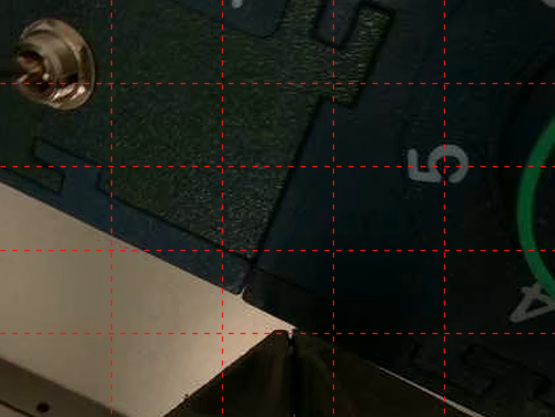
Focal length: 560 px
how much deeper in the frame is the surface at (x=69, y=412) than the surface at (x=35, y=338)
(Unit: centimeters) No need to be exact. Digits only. 16
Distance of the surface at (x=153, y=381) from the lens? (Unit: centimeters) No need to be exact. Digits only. 27
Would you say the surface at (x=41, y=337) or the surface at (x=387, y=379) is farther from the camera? surface at (x=41, y=337)
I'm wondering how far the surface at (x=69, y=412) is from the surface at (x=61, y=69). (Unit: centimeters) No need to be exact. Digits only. 40
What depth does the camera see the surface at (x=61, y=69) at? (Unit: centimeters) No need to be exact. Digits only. 11
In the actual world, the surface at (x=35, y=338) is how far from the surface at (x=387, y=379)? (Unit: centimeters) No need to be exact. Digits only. 23
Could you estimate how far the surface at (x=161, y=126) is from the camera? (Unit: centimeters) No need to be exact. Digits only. 11
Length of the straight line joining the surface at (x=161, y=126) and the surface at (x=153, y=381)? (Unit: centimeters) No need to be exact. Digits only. 19
